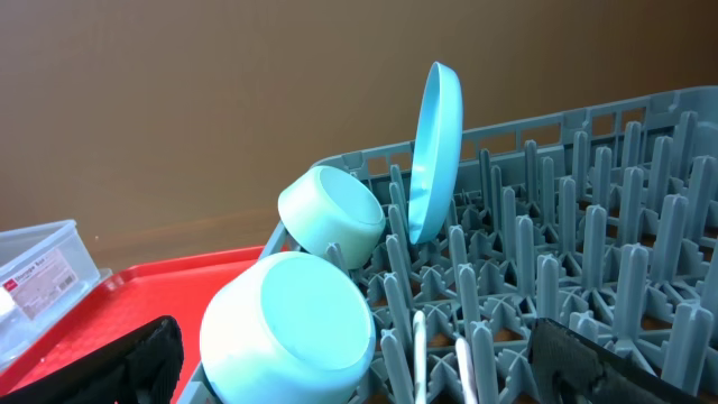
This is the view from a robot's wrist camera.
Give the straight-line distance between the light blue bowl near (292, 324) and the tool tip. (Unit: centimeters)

around 12.7 cm

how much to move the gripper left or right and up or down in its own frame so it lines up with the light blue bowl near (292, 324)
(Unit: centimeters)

left: 3.7 cm, down: 8.2 cm

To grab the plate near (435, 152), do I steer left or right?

right

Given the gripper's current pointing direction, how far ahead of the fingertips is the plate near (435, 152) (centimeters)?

around 21.0 cm

